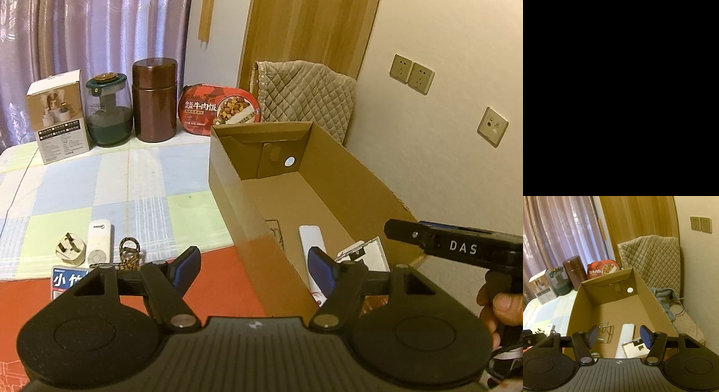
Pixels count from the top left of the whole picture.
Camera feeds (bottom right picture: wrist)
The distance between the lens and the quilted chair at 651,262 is 68 centimetres.
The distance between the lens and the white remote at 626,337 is 32 centimetres.
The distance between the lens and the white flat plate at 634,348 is 26 centimetres.
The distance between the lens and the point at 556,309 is 55 centimetres.
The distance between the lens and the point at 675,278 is 75 centimetres.
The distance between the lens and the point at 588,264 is 63 centimetres.
